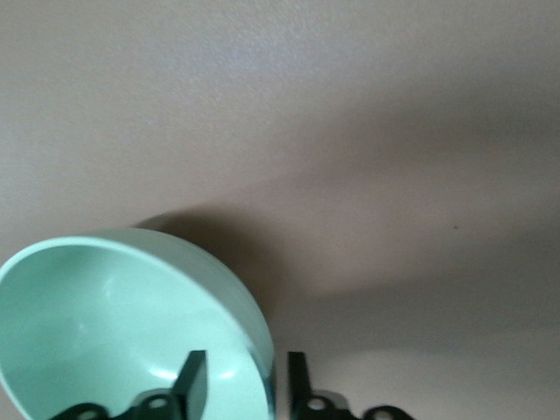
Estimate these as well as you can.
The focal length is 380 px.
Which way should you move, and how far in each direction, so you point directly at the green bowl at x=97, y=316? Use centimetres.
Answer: left 8.1, up 1.3
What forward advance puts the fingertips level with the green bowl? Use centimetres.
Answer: 3.6
